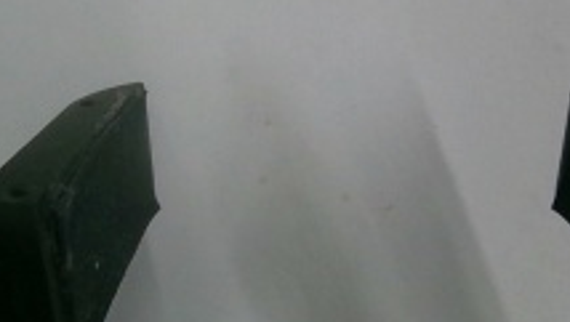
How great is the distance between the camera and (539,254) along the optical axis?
0.131 metres

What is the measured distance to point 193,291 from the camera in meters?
0.127

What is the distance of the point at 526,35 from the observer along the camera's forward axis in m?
0.142

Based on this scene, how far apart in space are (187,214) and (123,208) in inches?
1.59

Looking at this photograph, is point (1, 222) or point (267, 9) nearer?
point (1, 222)

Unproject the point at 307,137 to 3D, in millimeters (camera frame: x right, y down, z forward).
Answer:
(5, -6, 135)

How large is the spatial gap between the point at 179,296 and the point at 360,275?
3.9cm

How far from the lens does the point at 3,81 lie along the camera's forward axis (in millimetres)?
136

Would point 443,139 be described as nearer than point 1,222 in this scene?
No

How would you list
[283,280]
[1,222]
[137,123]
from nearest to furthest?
1. [1,222]
2. [137,123]
3. [283,280]

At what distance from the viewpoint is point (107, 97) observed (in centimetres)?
9.2

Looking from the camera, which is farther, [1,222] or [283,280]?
[283,280]

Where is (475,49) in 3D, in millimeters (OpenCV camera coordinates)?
(48, -28, 141)

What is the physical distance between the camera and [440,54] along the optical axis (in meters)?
0.140

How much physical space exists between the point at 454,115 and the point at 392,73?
0.059ft

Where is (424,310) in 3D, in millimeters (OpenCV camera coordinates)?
(31, 32, 128)

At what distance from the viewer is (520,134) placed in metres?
0.137

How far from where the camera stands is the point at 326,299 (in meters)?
0.128

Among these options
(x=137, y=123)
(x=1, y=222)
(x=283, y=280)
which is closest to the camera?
(x=1, y=222)

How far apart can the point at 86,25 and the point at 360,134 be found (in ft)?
0.231

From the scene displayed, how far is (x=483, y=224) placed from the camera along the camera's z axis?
0.433 ft

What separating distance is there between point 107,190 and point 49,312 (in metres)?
0.018
